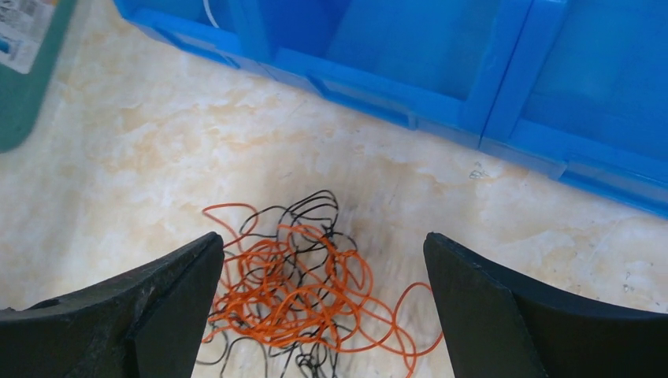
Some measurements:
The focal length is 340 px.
Q1. Which is closer, the white label near 21,47 or the blue bin near 578,122, to the gripper fingertips? Reply in plain English.
A1. The blue bin, it's closer.

